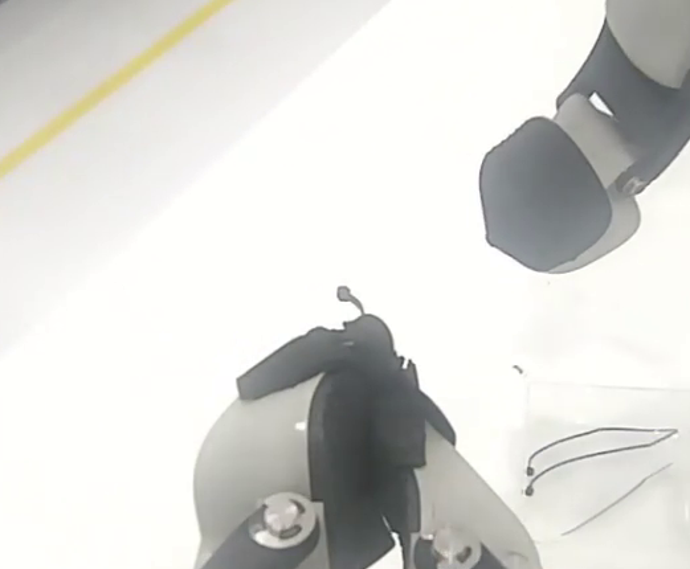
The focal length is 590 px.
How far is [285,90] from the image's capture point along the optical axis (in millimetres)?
1977

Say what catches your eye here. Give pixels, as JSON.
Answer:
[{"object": "thin black zip tie", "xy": [345, 295]}, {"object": "clear plastic sheet", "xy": [619, 474]}]

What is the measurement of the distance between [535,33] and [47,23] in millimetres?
2658

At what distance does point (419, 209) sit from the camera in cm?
50.9

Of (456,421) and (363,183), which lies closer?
(456,421)

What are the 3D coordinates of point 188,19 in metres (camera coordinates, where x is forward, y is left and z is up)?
(2.454, 0.569, 0.938)

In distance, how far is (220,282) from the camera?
51.2cm

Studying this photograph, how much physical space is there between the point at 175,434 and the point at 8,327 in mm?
1395

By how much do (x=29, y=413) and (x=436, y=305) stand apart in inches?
13.05

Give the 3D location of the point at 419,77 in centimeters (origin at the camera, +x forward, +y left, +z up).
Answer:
(63.3, -7.6, 19.5)

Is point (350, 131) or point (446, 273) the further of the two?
point (350, 131)

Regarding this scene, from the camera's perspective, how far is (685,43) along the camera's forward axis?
160 mm

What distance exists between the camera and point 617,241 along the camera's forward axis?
0.197 m

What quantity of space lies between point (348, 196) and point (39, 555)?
37.0cm

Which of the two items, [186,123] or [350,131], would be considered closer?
[350,131]

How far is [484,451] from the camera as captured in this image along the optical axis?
352 mm

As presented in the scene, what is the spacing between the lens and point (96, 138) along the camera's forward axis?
2083 mm

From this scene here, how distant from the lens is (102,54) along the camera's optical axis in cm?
245.1
